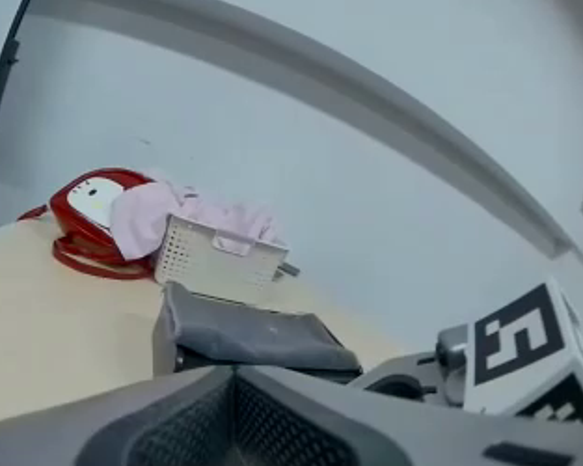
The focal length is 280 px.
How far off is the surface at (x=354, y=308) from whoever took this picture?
1.274 meters

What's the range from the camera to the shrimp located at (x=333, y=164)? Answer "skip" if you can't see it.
skip

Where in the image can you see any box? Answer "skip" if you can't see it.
(x=244, y=332)

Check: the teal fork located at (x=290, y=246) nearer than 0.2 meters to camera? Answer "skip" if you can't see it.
skip

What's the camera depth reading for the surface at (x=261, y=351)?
0.285 meters

